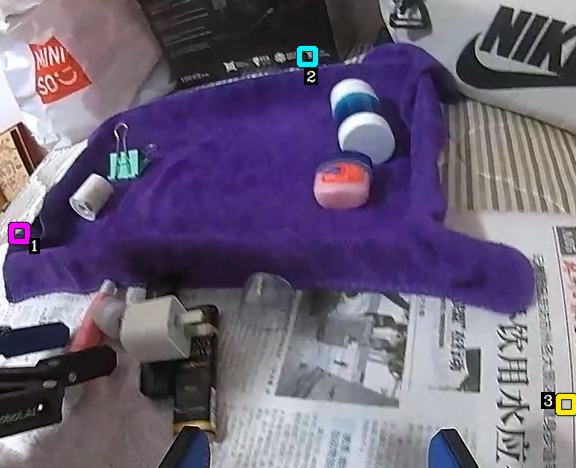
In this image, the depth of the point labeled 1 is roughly 31.6 cm.
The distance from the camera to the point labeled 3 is 13.7 cm.
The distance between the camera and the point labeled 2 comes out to 43.6 cm.
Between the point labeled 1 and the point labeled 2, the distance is 34.1 cm.
